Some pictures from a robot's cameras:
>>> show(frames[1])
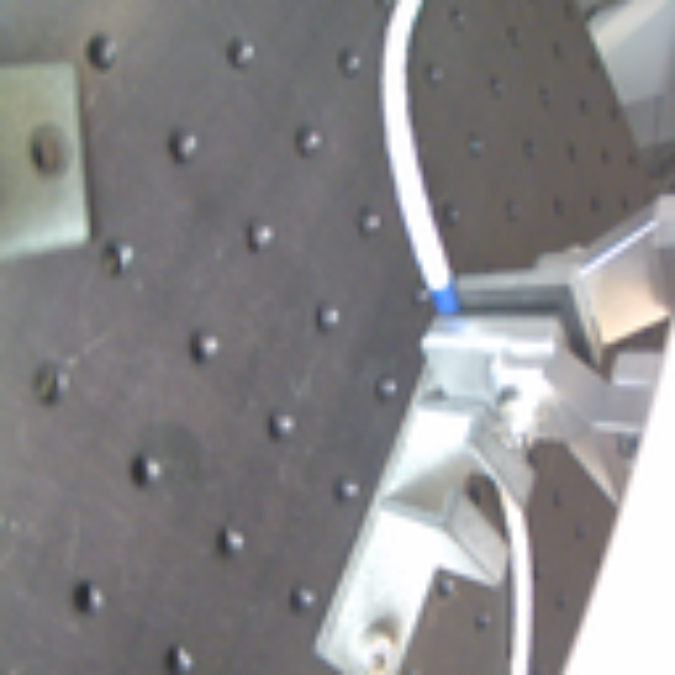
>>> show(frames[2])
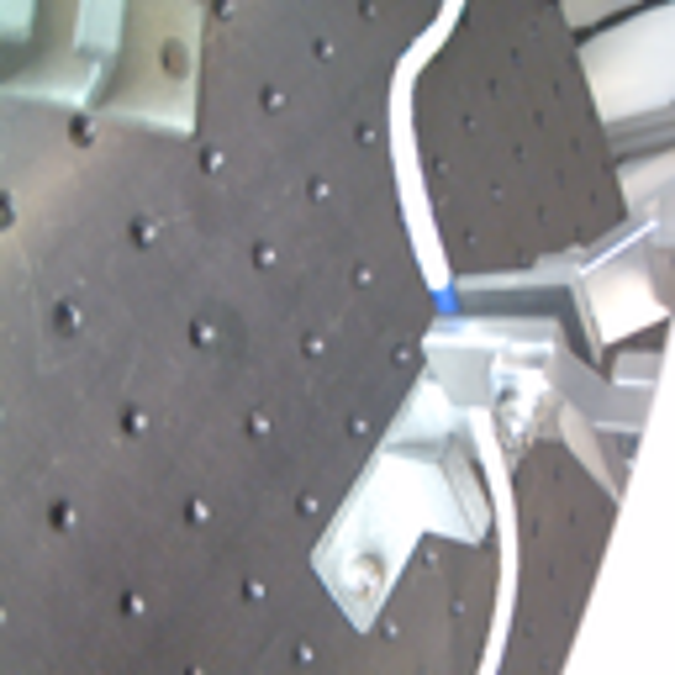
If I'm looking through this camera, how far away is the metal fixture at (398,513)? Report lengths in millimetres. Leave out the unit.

183

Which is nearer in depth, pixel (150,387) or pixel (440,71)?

pixel (150,387)

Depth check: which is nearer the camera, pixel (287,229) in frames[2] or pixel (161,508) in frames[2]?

pixel (161,508) in frames[2]

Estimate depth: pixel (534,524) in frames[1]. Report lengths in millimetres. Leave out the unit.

205

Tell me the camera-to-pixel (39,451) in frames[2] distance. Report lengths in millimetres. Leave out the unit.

123

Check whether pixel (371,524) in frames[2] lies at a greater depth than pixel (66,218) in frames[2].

yep

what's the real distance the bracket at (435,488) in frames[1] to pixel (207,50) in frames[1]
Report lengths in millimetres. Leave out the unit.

108

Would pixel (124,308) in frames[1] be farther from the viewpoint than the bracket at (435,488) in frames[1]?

nope

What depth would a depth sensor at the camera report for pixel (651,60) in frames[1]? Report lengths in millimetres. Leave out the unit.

755

